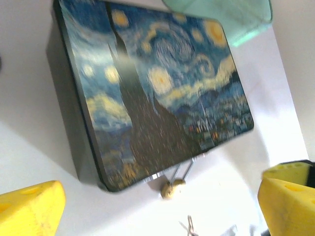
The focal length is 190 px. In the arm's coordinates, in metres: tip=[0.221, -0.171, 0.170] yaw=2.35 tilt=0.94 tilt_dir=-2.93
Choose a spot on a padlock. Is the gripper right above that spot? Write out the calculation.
Padlock: pixel (170, 188)
Where the gripper would land: (107, 185)
Error right in the image ≈ 0.112 m
Error up in the image ≈ -0.008 m
Image right, in the arm's axes = (cos(yaw), sin(yaw)) = (cos(2.35), sin(2.35)) = (-0.703, 0.711)
Image up, in the arm's axes = (-sin(yaw), cos(yaw)) = (-0.711, -0.703)
Move = error right × image right + error up × image up = 0.112 × (-0.703, 0.711) + (-0.008) × (-0.711, -0.703) = (-0.073, 0.085) m
Target = tip + move = (0.221, -0.171) + (-0.073, 0.085) = (0.148, -0.086) m
Length of the move = √((-0.073)² + 0.085²) = 0.112 m
Lined up (within 0.02 m)? 0.112 ≥ 0.02, so no
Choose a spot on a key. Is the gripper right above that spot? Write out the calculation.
Key: pixel (189, 226)
Where the gripper would land: (107, 185)
Error right in the image ≈ 0.165 m
Error up in the image ≈ -0.065 m
Image right, in the arm's axes = (cos(yaw), sin(yaw)) = (cos(2.35), sin(2.35)) = (-0.703, 0.711)
Image up, in the arm's axes = (-sin(yaw), cos(yaw)) = (-0.711, -0.703)
Move = error right × image right + error up × image up = 0.165 × (-0.703, 0.711) + (-0.065) × (-0.711, -0.703) = (-0.070, 0.163) m
Target = tip + move = (0.221, -0.171) + (-0.070, 0.163) = (0.151, -0.008) m
Length of the move = √((-0.070)² + 0.163²) = 0.177 m
Lined up (within 0.02 m)? 0.177 ≥ 0.02, so no
